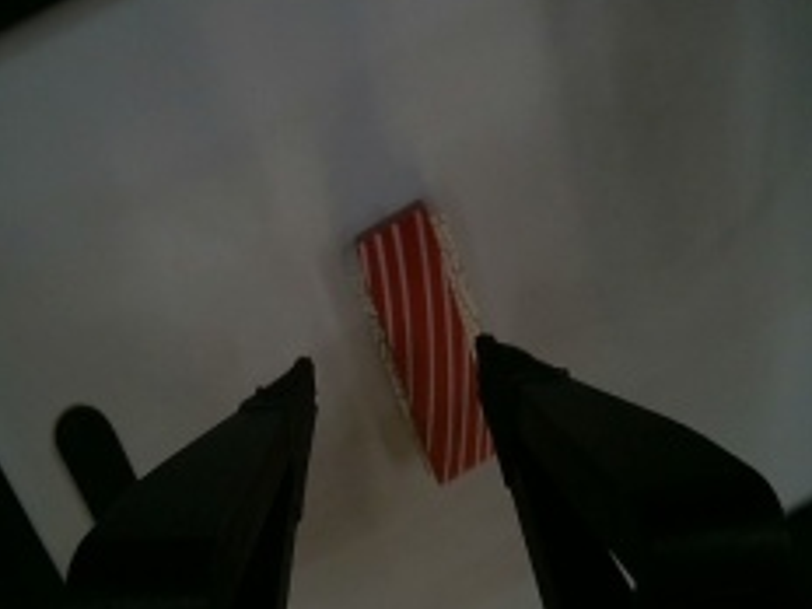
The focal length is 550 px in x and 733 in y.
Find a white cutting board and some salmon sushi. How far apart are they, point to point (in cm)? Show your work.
White cutting board: pixel (148, 152), depth ≈ 19.8 cm
Salmon sushi: pixel (425, 337), depth ≈ 20.3 cm
Difference in the image plane ≈ 11.3 cm
Depth difference = 20.3 - 19.8 = 0.5 cm
Distance = √(difference in the image plane² + depth difference²) = √(11.3² + 0.5²) = 11.3 cm
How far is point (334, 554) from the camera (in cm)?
26.4
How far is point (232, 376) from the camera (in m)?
0.229
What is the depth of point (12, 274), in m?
0.204
